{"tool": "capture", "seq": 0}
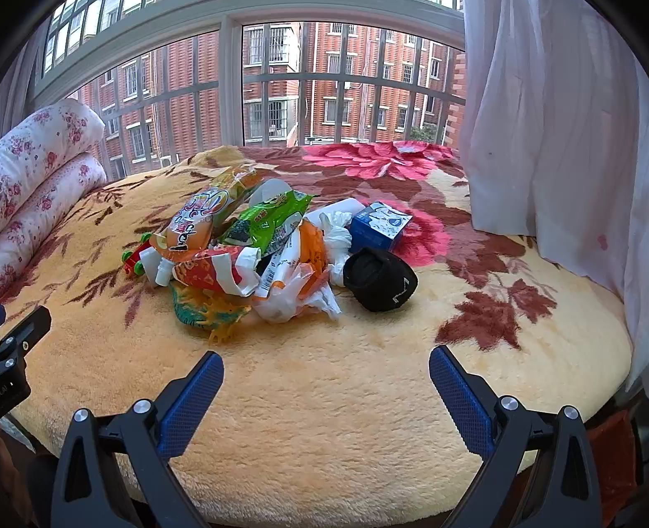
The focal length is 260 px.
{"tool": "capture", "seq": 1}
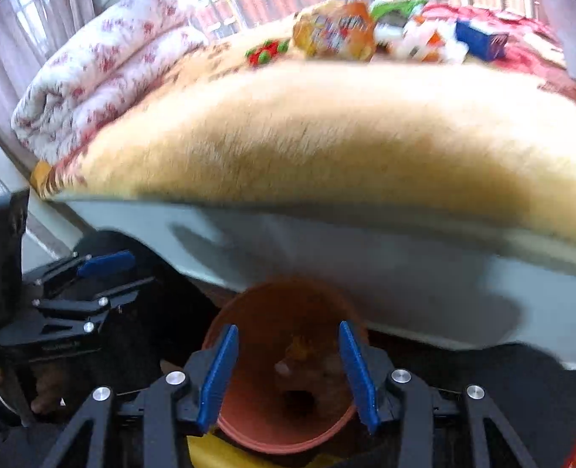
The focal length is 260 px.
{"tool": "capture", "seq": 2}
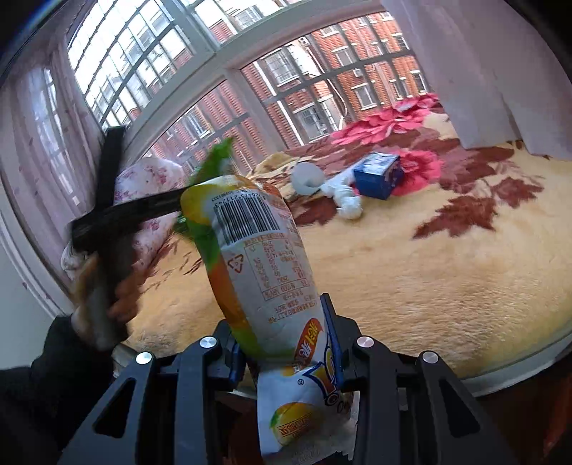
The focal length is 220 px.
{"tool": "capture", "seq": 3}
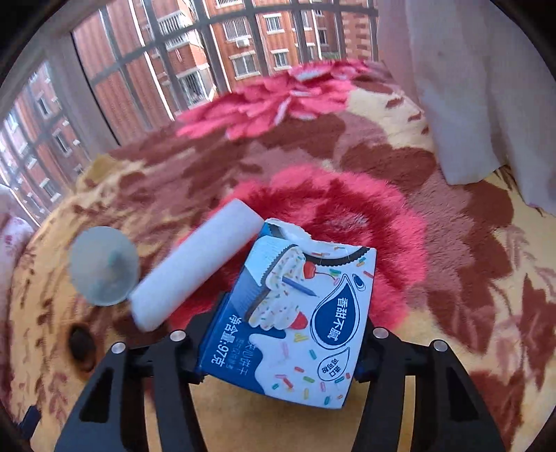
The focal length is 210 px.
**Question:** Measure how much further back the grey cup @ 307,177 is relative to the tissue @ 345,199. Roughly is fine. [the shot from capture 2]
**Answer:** 0.10 metres.

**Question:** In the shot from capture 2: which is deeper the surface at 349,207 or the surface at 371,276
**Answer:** The surface at 349,207, it's more distant.

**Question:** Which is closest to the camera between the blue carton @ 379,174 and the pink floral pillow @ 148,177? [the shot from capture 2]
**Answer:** Looks like the blue carton.

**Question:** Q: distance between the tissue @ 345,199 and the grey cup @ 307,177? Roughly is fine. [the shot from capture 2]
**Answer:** About 0.13 metres, straight-line.

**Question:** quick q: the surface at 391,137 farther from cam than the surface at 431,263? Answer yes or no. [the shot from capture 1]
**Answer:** No.

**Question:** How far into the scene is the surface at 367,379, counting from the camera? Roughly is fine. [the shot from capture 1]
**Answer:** Depth: 0.07 metres.

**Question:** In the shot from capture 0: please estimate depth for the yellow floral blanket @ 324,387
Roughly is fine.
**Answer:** It's about 0.16 metres away.

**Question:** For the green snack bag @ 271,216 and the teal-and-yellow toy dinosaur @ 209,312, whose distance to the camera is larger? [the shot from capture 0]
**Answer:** My answer is the green snack bag.

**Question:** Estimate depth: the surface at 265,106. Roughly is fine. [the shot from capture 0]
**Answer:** 0.64 metres or so.

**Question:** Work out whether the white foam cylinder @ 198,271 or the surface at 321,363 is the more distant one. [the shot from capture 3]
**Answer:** It's the white foam cylinder @ 198,271.

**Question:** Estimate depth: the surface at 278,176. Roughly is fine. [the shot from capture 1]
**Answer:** 0.16 metres from the camera.

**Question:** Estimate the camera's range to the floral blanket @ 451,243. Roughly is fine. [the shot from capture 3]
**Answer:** Roughly 0.13 metres.

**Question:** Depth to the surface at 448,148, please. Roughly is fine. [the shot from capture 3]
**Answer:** Close to 0.15 metres.

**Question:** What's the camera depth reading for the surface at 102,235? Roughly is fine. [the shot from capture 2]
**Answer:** Roughly 0.13 metres.

